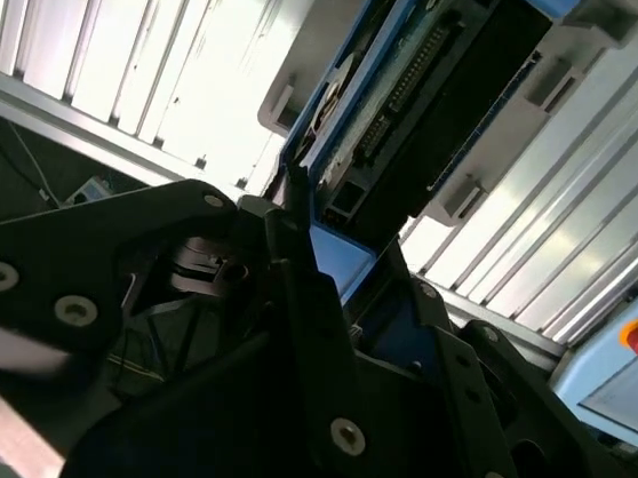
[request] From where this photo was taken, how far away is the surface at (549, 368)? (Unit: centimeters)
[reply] about 52.5 cm
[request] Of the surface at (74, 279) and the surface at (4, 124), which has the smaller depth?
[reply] the surface at (74, 279)
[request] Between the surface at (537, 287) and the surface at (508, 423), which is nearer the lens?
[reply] the surface at (508, 423)
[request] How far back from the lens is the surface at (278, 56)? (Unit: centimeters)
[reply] about 35.8 cm
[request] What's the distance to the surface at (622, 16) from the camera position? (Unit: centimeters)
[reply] about 32.2 cm
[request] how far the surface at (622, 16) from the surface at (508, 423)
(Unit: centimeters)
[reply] about 34.2 cm
